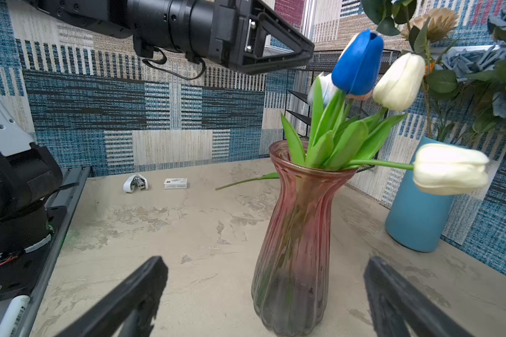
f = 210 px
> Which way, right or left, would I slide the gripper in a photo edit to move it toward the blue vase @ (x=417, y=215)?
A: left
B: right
B
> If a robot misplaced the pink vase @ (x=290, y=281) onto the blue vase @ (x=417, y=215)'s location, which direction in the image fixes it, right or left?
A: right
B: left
B
